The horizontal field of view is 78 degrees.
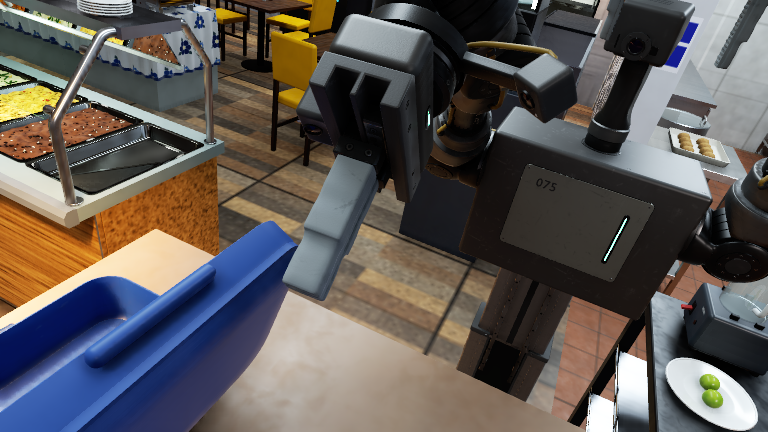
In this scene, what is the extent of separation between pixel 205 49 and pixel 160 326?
4731 mm

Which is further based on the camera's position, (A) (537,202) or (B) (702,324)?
(B) (702,324)

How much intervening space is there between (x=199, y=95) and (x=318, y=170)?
1.663 m

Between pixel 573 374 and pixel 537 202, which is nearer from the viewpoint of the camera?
pixel 537 202

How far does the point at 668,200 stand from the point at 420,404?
1.910 feet

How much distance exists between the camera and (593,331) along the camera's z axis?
8.909 ft

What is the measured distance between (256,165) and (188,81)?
1.347 metres

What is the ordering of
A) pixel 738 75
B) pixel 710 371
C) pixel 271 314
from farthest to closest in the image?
pixel 738 75
pixel 710 371
pixel 271 314

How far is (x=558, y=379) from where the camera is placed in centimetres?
237.5

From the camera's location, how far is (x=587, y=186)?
805mm

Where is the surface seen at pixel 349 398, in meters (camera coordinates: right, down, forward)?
(-0.029, 0.154, 0.403)

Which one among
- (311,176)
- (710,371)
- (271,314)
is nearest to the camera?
(271,314)

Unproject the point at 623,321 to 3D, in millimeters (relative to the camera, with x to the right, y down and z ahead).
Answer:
(1421, 626, 2833)

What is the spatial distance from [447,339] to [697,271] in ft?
7.105

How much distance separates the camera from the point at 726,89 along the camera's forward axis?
19.205 ft

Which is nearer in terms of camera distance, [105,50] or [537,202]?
[537,202]

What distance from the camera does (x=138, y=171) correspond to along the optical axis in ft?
6.015

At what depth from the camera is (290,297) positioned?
491 mm

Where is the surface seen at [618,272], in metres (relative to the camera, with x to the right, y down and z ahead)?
(0.417, 0.100, 0.849)

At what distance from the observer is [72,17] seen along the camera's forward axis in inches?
57.78

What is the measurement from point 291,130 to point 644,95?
288.3cm

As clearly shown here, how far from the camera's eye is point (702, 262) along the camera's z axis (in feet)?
2.614

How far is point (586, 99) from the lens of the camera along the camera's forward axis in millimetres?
6495
